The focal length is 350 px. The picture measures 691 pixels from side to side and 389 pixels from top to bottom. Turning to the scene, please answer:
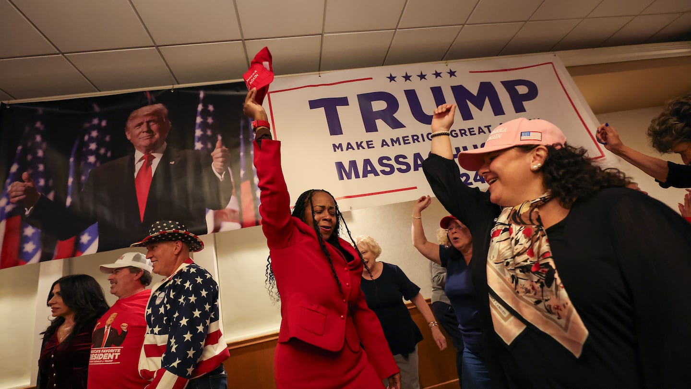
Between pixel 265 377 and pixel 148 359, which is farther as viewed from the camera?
pixel 265 377

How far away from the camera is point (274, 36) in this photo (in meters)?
2.82

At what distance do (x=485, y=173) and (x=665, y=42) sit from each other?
4.40 meters

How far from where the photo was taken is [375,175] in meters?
2.89

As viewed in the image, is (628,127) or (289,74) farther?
(628,127)

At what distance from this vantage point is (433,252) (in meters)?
2.43

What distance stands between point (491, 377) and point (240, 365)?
8.52 ft

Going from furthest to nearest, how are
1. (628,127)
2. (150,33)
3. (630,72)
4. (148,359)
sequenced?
(628,127)
(630,72)
(150,33)
(148,359)

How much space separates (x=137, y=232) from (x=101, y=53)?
141 cm

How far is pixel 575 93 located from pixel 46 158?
4714mm

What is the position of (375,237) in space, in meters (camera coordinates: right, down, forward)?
(0.33, 0.47, 3.86)

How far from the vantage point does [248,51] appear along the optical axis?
114 inches

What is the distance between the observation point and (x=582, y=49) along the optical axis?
3.70 m

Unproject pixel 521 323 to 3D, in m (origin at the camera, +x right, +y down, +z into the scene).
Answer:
(0.47, 0.35, 0.93)

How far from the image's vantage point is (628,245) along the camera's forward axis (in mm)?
797

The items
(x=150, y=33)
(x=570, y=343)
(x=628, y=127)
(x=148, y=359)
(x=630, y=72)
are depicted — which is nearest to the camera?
(x=570, y=343)

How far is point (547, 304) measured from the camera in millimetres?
871

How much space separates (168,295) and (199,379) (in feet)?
1.41

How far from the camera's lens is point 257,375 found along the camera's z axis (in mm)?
3020

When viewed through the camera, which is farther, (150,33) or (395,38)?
(395,38)

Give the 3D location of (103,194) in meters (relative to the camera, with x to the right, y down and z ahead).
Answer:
(-1.89, 0.00, 2.71)

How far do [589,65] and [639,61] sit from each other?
0.64 m

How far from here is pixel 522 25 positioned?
324 centimetres
